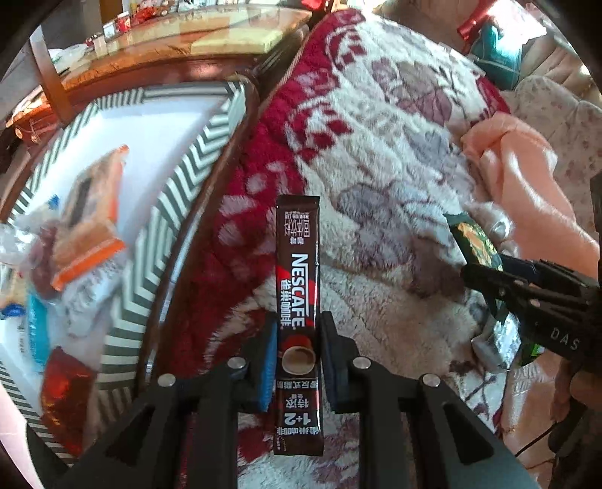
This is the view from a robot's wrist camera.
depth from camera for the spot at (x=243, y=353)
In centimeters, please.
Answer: around 8.8 cm
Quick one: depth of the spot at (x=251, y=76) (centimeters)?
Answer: around 37.3 cm
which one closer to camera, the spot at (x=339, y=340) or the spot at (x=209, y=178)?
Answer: the spot at (x=339, y=340)
